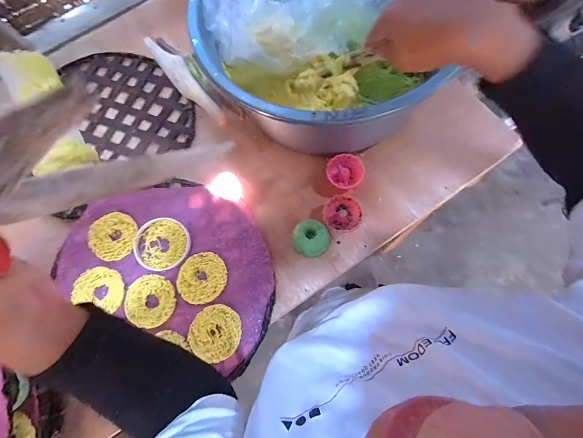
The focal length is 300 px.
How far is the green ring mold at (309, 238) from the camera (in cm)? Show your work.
Endpoints: (311, 218), (311, 258)
True size ≈ 6.3 cm
Apparent size = 258 − 218 = 40 px
Distance = focal length × true size / apparent size = 300 × 6.3 / 40 = 47.2 cm
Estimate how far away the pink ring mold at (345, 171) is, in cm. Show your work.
Endpoints: (325, 171), (365, 171)
True size ≈ 6.8 cm
Apparent size = 365 − 325 = 40 px
Distance = focal length × true size / apparent size = 300 × 6.8 / 40 = 51.0 cm
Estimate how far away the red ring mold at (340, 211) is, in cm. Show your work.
Endpoints: (322, 213), (362, 213)
True size ≈ 6.5 cm
Apparent size = 362 − 322 = 40 px
Distance = focal length × true size / apparent size = 300 × 6.5 / 40 = 48.8 cm
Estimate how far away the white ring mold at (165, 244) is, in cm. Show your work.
Endpoints: (133, 244), (191, 244)
True size ≈ 9.4 cm
Apparent size = 191 − 133 = 58 px
Distance = focal length × true size / apparent size = 300 × 9.4 / 58 = 48.6 cm
